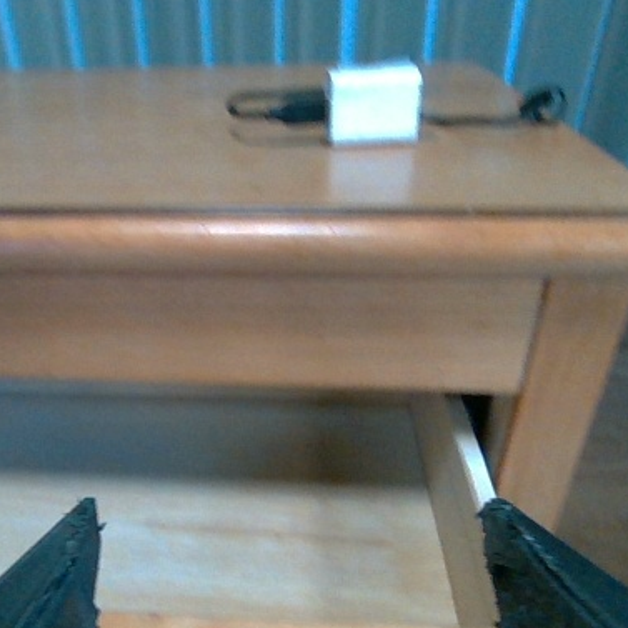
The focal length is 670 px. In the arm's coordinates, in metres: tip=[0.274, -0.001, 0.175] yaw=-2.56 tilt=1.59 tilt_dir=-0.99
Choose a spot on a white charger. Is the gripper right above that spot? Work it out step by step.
White charger: at (372, 100)
Going straight down, the gripper lands: below the picture
Gap right in the picture: about 0.071 m
Gap up in the picture: about 0.299 m
Picture right, in the arm's axes = (cos(yaw), sin(yaw)) = (cos(-2.56), sin(-2.56)) = (-0.836, -0.549)
Picture up, in the arm's axes = (-sin(yaw), cos(yaw)) = (0.549, -0.836)
Move = gap right * picture right + gap up * picture up = 0.071 * (-0.836, -0.549) + 0.299 * (0.549, -0.836) = (0.105, -0.289) m
Goal = tip + move = (0.274, -0.001) + (0.105, -0.289) = (0.379, -0.290) m
Length of the move = sqrt(0.105^2 + (-0.289)^2) = 0.307 m
Lined up (within 0.02 m)? 0.307 >= 0.02, so no
